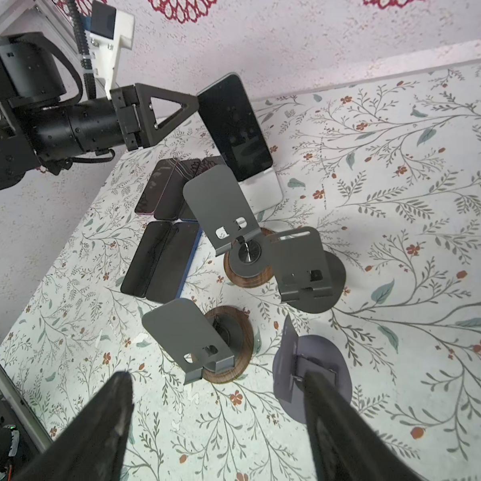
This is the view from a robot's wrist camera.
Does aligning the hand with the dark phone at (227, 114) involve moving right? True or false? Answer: true
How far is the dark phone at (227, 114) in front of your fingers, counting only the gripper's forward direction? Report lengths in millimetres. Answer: That'd be 354 mm.
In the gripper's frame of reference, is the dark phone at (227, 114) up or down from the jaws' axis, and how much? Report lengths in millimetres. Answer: It's 56 mm up in the gripper's frame.
